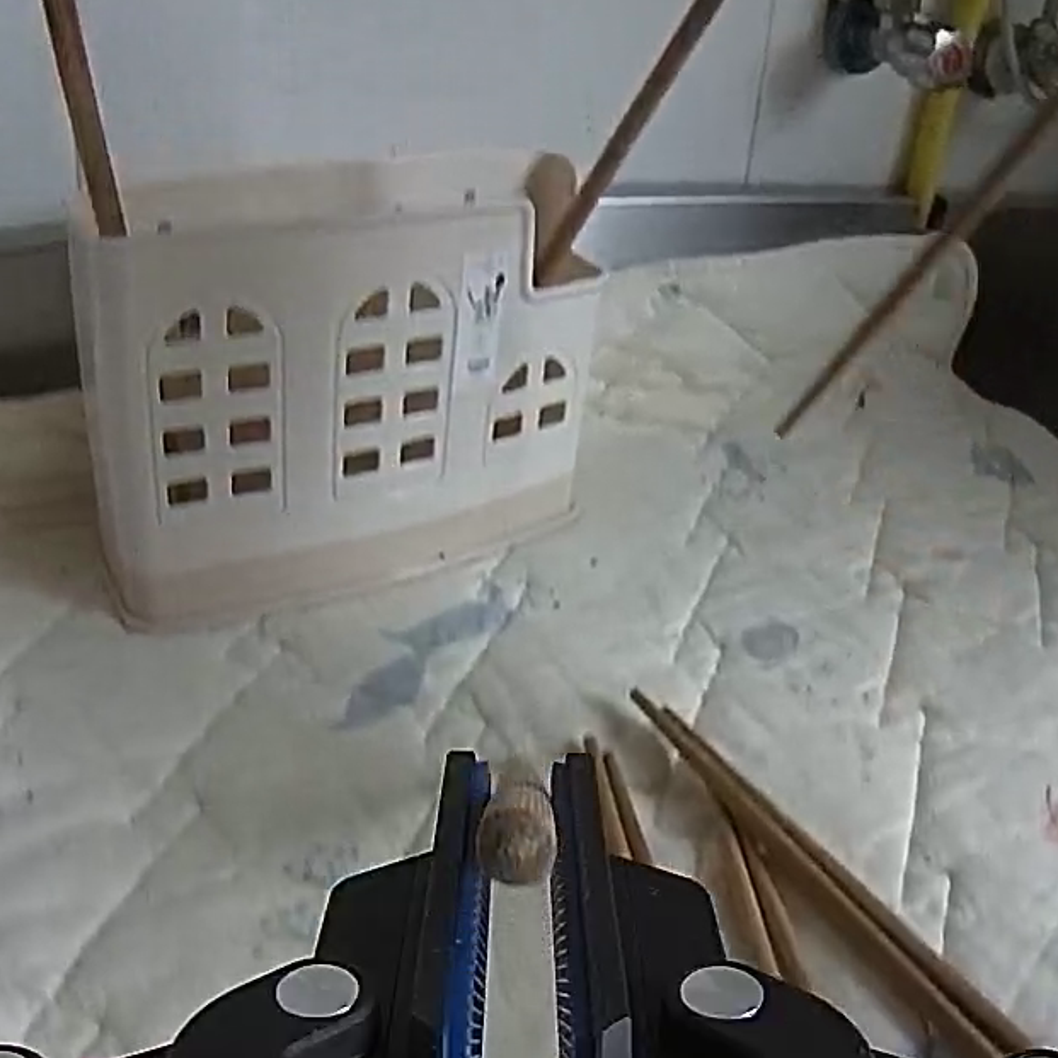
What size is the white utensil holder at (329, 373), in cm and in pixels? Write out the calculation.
Actual span ≈ 15.6 cm
Opposite edges: (322, 166), (368, 585)
Apparent span = sqrt((368 - 322)^2 + (585 - 166)^2) = 422 px
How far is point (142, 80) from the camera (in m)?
0.37
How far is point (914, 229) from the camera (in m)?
0.57
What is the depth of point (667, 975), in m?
0.08
